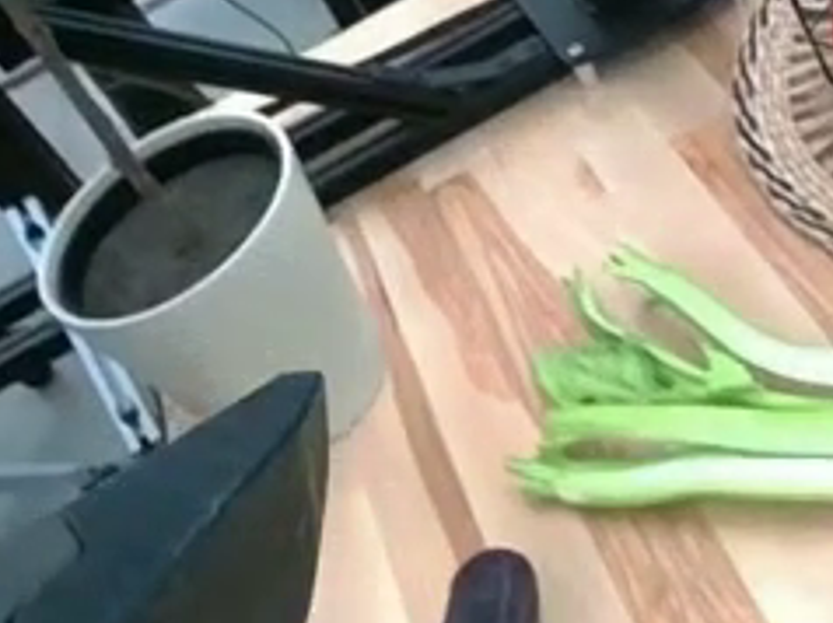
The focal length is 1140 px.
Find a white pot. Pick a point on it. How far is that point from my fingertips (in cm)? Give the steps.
Where the fingertips would meet: pixel (618, 415), depth ≈ 10.9 cm
White pot: pixel (274, 320), depth ≈ 51.4 cm
Ahead = object depth - fingertip depth = 51.4 - 10.9 = 40.5 cm
Right of the fingertips ≈ -11.6 cm
Down from the fingertips ≈ 2.6 cm
Distance = sqrt(ahead^2 + right^2 + down^2) = sqrt(40.5^2 + (-11.6)^2 + 2.6^2) = 42.2 cm
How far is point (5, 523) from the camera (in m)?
2.017
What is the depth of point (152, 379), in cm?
52.7
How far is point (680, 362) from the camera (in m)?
0.509
